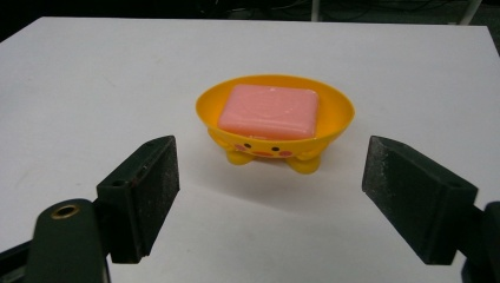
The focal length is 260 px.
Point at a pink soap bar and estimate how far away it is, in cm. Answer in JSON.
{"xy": [268, 112], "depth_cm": 20.1}
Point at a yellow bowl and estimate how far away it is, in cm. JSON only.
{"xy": [301, 151], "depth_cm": 19.0}
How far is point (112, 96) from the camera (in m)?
0.336
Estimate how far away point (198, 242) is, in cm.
20.2
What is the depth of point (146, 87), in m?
0.336
